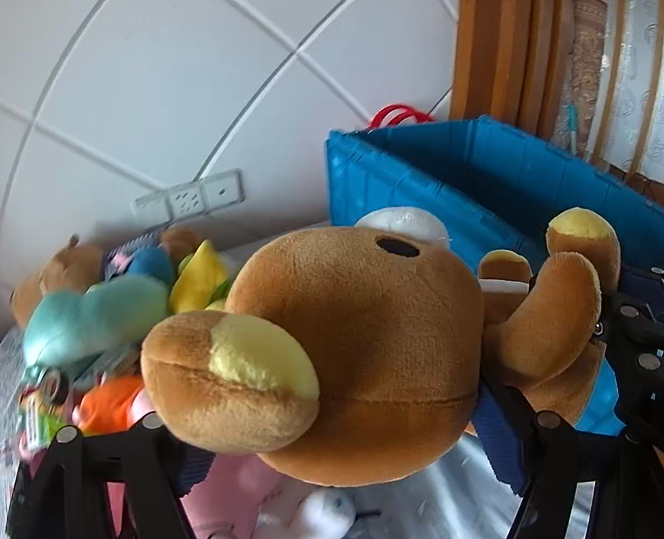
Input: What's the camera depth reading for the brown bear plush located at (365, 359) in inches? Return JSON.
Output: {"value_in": 3.2}
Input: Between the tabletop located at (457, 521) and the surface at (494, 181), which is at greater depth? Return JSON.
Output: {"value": "surface at (494, 181)"}
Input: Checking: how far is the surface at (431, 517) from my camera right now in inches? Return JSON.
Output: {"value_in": 13.1}
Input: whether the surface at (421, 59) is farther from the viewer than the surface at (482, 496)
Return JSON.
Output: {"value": true}
